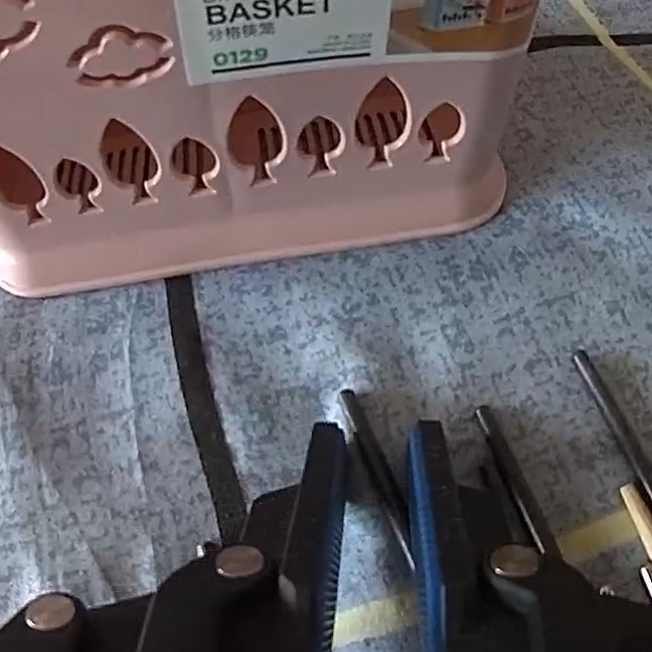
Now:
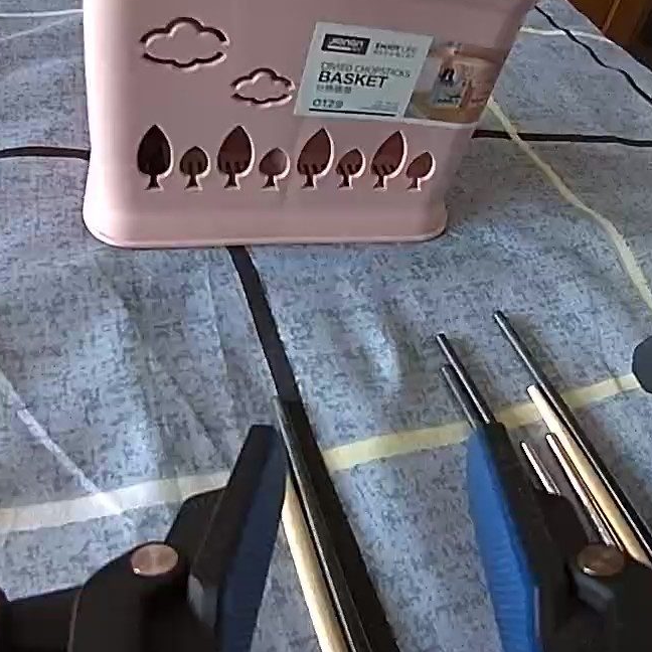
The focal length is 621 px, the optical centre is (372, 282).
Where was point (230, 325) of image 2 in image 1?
[153, 421]
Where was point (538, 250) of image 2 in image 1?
[647, 228]
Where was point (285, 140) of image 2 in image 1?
[194, 124]
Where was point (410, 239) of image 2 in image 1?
[444, 232]
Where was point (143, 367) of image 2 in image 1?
[35, 499]
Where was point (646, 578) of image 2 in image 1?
on the gripper
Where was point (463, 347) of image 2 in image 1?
[520, 423]
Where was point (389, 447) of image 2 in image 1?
[382, 618]
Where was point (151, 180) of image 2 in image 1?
[30, 211]
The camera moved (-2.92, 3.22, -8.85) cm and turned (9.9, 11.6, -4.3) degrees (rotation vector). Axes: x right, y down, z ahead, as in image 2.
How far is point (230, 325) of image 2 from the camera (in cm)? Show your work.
Same point in image 1: (153, 421)
Lens distortion: too large to triangulate
Depth by eye ≈ 19.7 cm
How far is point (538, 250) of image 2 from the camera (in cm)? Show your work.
Same point in image 1: (647, 228)
Lens distortion: too large to triangulate
Depth by eye ≈ 25.9 cm
